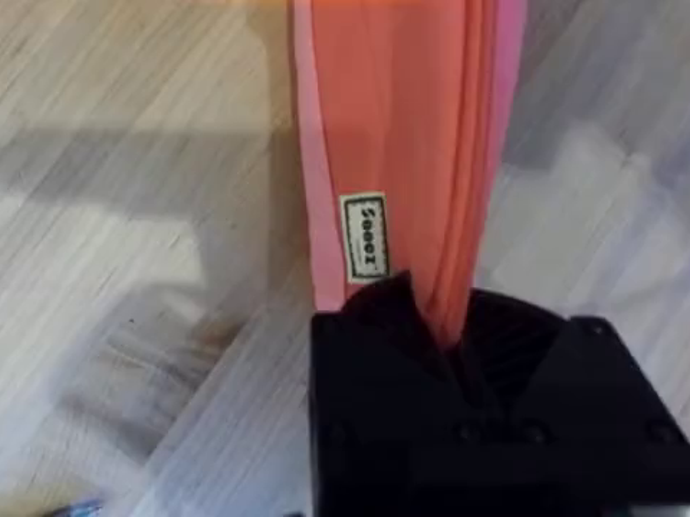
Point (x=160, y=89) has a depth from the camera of 22.2 cm.
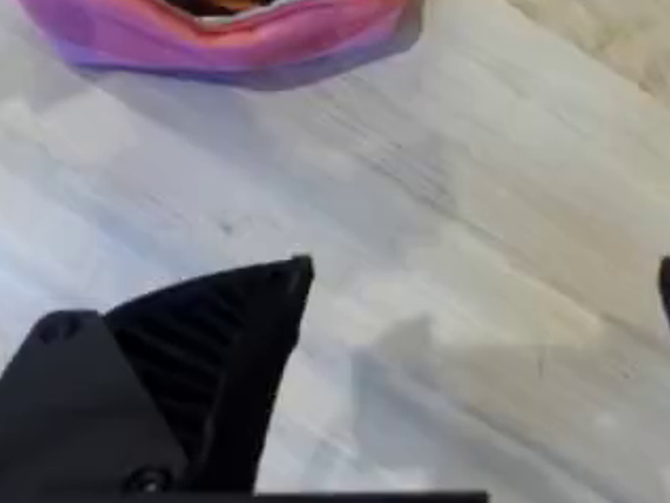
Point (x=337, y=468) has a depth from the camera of 45.9 cm.
